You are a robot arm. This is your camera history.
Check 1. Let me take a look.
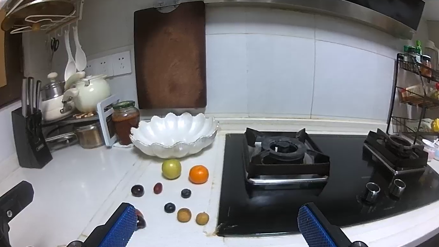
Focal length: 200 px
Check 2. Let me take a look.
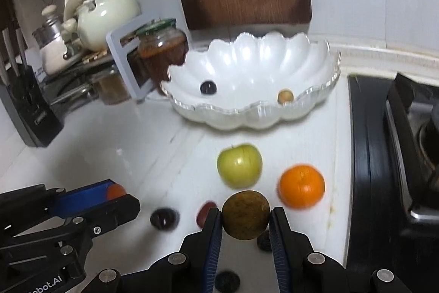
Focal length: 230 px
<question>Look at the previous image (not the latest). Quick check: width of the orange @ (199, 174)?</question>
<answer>1.8 inches</answer>
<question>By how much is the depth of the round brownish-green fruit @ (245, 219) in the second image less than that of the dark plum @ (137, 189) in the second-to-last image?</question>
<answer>11.2 inches</answer>
